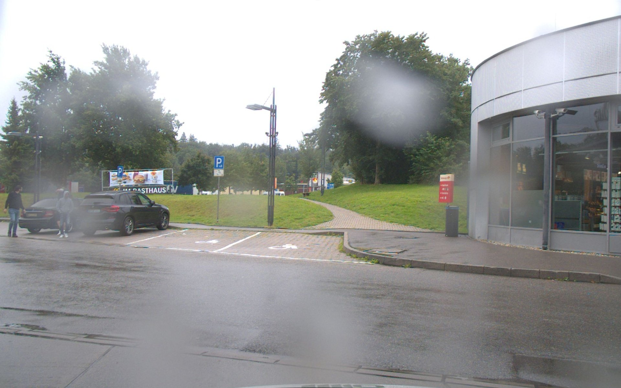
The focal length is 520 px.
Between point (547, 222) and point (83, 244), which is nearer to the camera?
point (547, 222)

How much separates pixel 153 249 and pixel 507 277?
996cm

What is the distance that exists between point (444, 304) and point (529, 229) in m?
8.44

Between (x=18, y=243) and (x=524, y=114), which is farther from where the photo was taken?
(x=18, y=243)

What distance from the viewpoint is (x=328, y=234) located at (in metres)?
19.0

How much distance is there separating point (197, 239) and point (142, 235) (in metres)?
3.18

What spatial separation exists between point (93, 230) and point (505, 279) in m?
15.9

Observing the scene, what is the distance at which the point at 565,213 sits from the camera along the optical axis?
14.2m

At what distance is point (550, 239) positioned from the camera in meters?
13.8

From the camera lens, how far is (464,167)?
4116 cm

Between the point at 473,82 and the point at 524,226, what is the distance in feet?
17.6

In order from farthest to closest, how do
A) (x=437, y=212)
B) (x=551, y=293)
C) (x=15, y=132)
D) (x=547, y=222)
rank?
(x=15, y=132), (x=437, y=212), (x=547, y=222), (x=551, y=293)

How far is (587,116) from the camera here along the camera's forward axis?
49.7ft

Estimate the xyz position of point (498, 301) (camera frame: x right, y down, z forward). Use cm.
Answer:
(269, 155, 768)

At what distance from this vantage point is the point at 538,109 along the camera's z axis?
14165 millimetres

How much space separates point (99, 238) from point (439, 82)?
30.9 meters

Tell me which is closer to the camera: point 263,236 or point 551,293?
point 551,293

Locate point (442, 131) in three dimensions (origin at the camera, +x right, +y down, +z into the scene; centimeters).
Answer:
(1043, -466, 4301)

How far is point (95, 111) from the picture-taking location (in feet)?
160

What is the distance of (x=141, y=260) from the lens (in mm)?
12397

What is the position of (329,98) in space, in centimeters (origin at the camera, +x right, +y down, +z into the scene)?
(115, -742, 4382)

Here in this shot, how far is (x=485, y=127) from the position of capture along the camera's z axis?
55.6ft

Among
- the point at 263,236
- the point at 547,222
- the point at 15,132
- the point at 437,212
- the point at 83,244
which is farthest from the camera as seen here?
the point at 15,132
